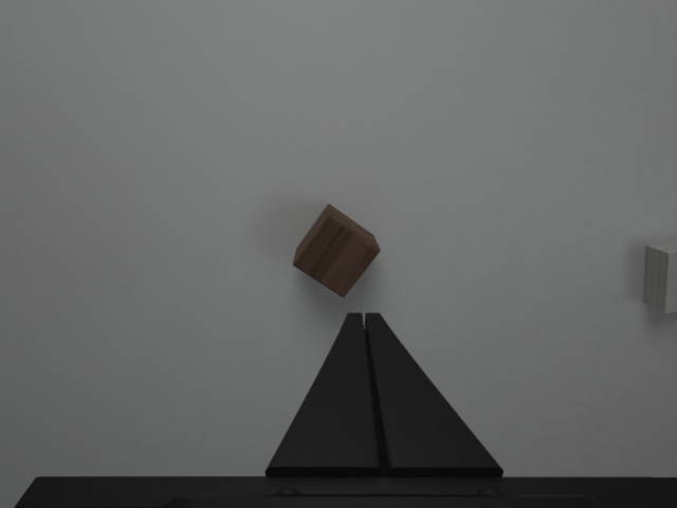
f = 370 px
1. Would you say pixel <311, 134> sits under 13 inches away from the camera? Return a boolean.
true
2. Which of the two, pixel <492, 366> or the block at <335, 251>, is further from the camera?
pixel <492, 366>
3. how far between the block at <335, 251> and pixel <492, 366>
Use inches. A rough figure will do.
approx. 6 inches
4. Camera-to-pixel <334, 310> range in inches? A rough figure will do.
approx. 9 inches
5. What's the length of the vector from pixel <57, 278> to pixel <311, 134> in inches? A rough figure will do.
approx. 7 inches
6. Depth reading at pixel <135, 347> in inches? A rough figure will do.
approx. 9 inches
